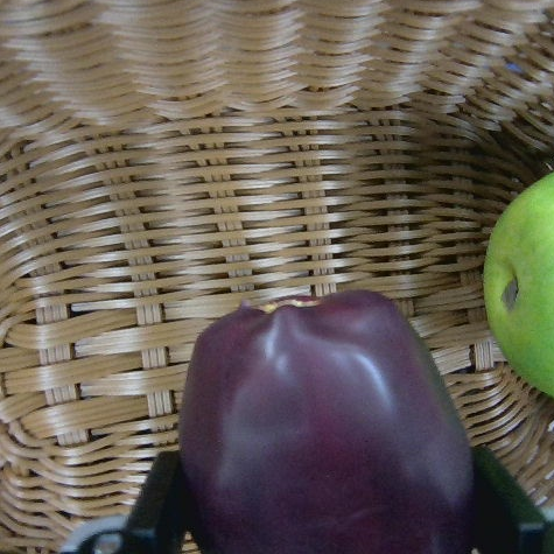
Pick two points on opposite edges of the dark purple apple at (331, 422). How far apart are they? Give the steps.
True size ~ 7.5 cm
Opposite edges: (180, 422), (460, 422)
Apparent size = 460 - 180 = 280 px
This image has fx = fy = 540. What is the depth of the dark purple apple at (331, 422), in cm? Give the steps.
Depth = focal length * true size / apparent size = 540 * 7.5 / 280 = 14.5 cm
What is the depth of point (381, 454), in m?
0.134
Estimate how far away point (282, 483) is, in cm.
13.8
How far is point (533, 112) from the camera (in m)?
0.199
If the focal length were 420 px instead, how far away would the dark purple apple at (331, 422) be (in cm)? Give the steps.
Depth = focal length * true size / apparent size = 420 * 7.5 / 280 = 11.2 cm
